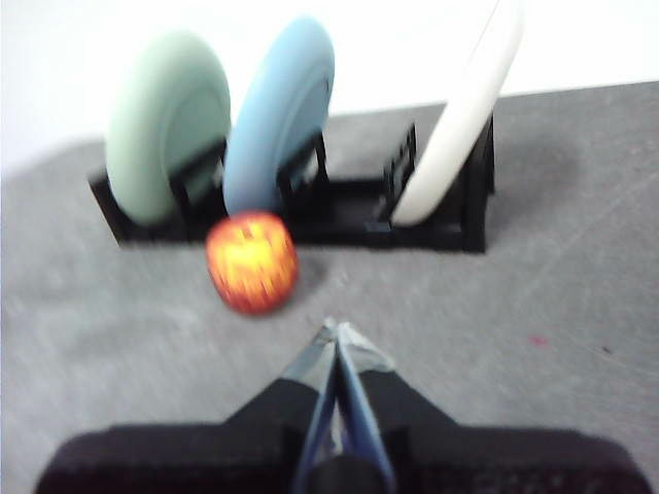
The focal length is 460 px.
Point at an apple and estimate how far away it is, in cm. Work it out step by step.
Pixel: (252, 262)
Endpoints: (237, 215), (269, 312)
Apparent size = sqrt((269 - 237)^2 + (312 - 215)^2) = 102 px
Actual size ≈ 8.1 cm
Distance from the camera = focal length * actual size / apparent size = 460 * 8.1 / 102 = 36.5 cm
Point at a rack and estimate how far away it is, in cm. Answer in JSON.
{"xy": [350, 211], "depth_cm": 48.0}
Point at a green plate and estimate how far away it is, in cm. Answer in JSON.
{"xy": [166, 124], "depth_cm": 42.2}
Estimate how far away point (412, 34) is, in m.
0.70
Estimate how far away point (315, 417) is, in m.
0.09
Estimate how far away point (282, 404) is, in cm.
8.6
